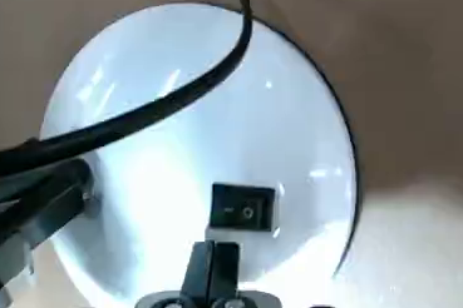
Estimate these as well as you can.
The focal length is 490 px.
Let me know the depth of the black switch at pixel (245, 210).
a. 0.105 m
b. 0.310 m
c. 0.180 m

c. 0.180 m

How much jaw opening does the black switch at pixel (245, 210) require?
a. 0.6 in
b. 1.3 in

a. 0.6 in

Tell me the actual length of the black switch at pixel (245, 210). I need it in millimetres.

24 mm

